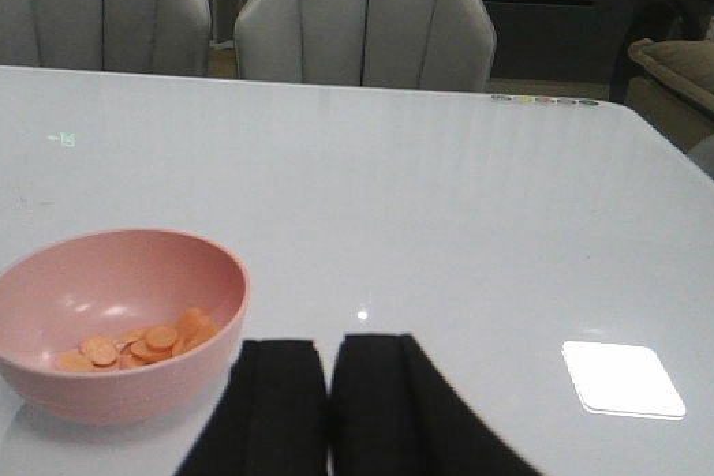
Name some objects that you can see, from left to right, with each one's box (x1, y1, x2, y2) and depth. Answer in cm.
orange carrot slice: [55, 351, 96, 372]; 36.9 cm
orange carrot slice: [78, 334, 119, 366]; 37.9 cm
orange carrot slice: [119, 353, 147, 370]; 37.1 cm
orange carrot slice: [145, 325, 179, 351]; 37.6 cm
white square tile: [562, 341, 685, 420]; 39.5 cm

